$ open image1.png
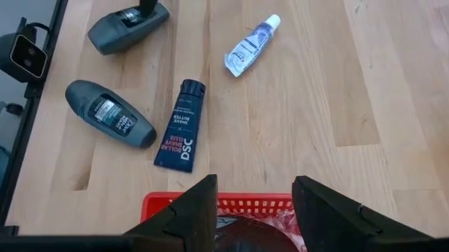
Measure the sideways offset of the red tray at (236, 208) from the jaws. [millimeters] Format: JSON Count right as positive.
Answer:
{"right_mm": -5}
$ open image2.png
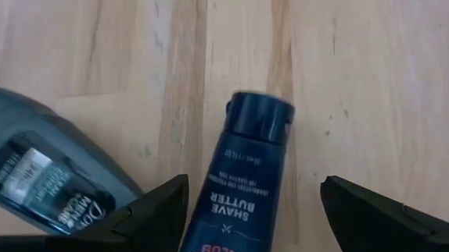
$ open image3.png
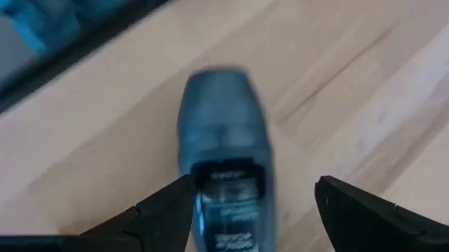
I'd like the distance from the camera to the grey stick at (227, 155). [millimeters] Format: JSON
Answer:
{"result_mm": 110}
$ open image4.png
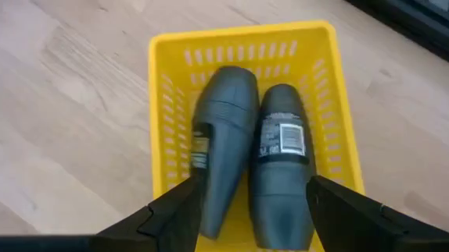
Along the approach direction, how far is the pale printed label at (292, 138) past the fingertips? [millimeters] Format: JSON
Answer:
{"result_mm": 53}
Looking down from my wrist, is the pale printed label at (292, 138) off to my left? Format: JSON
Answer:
{"result": false}
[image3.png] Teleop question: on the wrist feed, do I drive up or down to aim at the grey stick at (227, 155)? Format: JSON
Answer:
{"result": "up"}
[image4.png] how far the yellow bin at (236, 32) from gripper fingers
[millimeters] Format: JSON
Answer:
{"result_mm": 94}
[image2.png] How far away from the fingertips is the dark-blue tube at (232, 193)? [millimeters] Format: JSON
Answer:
{"result_mm": 12}
